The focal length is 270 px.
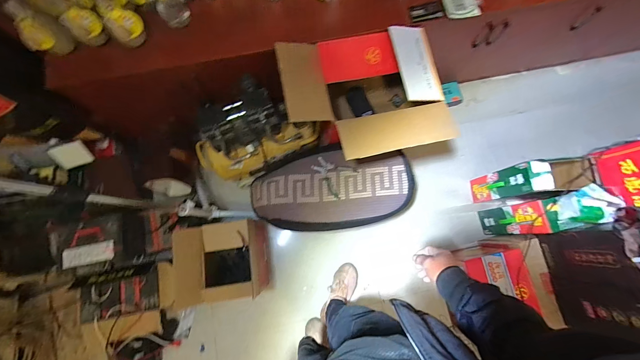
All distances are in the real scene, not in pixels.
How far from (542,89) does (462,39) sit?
530mm

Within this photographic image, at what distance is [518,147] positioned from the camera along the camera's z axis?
5.043 ft

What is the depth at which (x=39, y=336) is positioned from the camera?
112.1cm

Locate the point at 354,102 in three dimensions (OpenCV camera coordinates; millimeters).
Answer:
(136, -306, 1081)

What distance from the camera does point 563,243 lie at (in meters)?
1.033

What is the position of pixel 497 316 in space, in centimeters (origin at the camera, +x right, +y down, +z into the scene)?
(27.7, 21.2, 42.8)

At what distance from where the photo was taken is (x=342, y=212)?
1.054 metres

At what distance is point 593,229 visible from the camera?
90.7 cm

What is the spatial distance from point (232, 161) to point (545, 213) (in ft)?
4.036

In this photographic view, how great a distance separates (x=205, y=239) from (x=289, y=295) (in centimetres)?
48.6

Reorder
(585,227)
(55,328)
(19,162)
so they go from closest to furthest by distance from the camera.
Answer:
1. (585,227)
2. (19,162)
3. (55,328)

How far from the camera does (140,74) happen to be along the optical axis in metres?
0.959

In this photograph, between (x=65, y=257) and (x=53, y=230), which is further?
(x=53, y=230)

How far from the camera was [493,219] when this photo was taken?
1.310 metres

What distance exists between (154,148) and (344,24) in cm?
94.0

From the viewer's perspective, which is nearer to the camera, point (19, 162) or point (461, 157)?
point (19, 162)

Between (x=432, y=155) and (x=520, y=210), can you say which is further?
(x=432, y=155)

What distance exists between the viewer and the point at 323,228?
109.2cm

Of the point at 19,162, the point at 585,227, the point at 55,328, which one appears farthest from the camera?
the point at 55,328

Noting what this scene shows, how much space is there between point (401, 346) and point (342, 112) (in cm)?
94.3

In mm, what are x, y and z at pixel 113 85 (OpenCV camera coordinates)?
(-729, -332, 969)

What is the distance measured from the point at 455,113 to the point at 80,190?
1.936m

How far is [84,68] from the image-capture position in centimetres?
89.4
